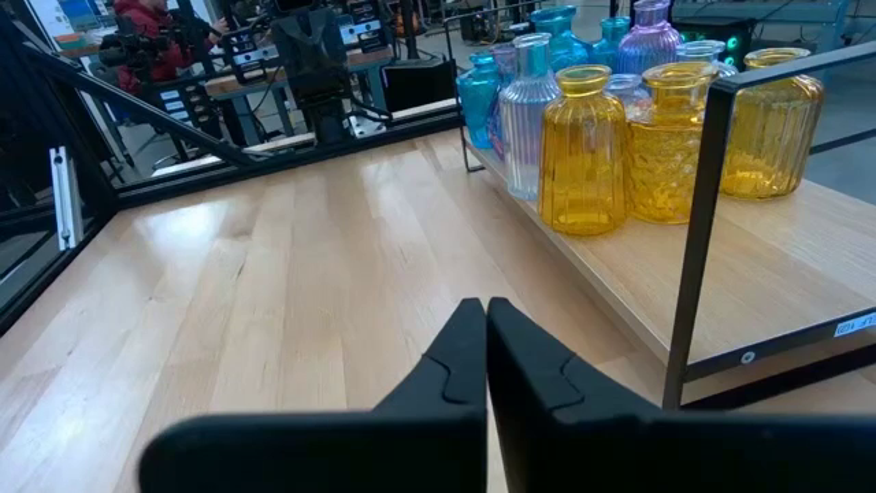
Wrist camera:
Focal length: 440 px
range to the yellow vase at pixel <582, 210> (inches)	12.6
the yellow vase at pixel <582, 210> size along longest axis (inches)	4.6
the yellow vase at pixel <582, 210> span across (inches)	2.1
